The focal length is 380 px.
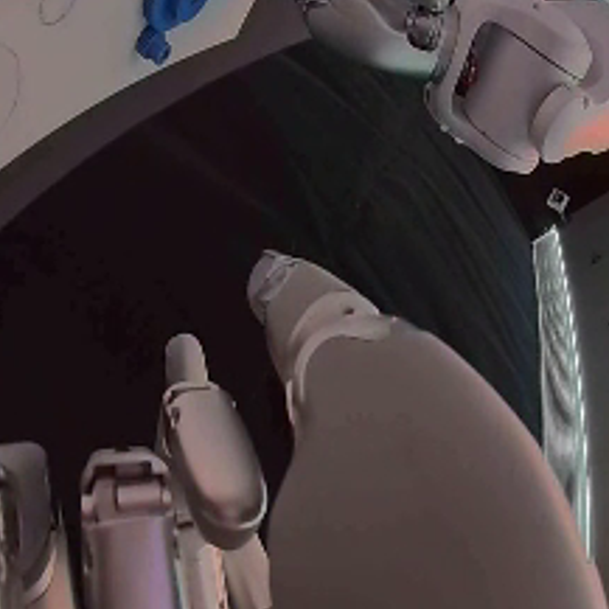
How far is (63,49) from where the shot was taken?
0.19 m

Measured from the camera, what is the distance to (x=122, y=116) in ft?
1.08

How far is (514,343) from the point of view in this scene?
5.655ft

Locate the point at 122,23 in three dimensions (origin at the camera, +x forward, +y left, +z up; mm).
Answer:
(224, 120, 159)

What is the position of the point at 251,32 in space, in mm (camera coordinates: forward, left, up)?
(448, 64, 280)

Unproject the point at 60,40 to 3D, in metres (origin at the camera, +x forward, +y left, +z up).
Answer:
(0.182, 0.138, 0.131)

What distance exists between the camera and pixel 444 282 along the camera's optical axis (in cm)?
137.8

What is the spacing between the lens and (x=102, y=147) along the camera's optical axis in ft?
1.08

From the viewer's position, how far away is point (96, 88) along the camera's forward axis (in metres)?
0.25

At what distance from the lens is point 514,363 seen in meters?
1.64

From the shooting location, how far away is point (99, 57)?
0.748 feet

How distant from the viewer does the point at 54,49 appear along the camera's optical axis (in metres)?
0.18
